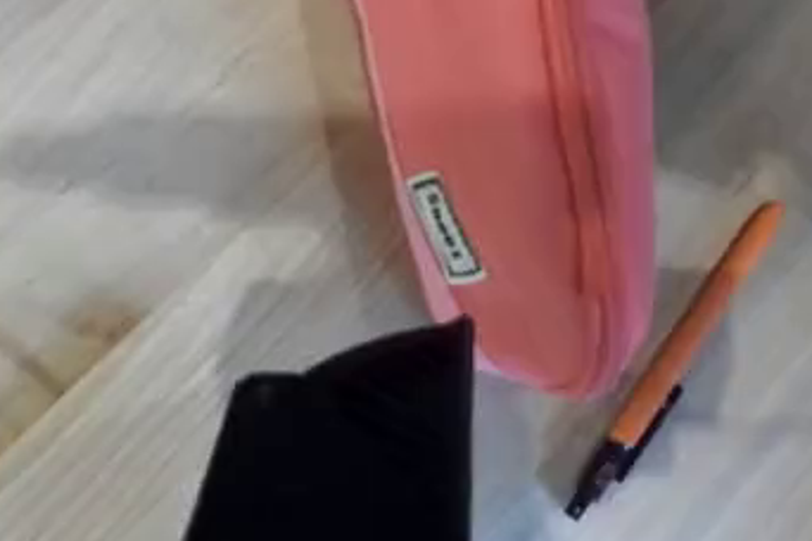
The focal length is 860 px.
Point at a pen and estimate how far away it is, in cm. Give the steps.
Pixel: (677, 354)
Edge pixels: (572, 515), (782, 202)
Apparent size = √((782 - 572)² + (515 - 202)²) = 377 px
True size ≈ 14.6 cm
Depth = focal length · true size / apparent size = 860 · 14.6 / 377 = 33.3 cm
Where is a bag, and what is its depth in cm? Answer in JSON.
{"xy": [495, 100], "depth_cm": 24.2}
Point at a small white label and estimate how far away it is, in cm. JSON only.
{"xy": [445, 228], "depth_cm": 27.0}
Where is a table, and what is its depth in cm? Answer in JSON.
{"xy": [5, 53], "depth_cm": 27.7}
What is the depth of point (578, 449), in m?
0.327
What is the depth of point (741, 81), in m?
0.341
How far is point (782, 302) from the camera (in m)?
0.347
